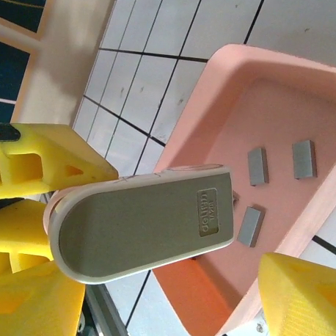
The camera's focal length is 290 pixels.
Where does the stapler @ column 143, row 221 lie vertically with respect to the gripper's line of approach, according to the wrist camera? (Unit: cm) Up 2 centimetres.
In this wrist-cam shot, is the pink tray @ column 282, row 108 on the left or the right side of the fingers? Right.
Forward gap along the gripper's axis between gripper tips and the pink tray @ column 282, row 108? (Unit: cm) 14 centimetres.
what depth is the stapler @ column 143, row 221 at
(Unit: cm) 8 centimetres.
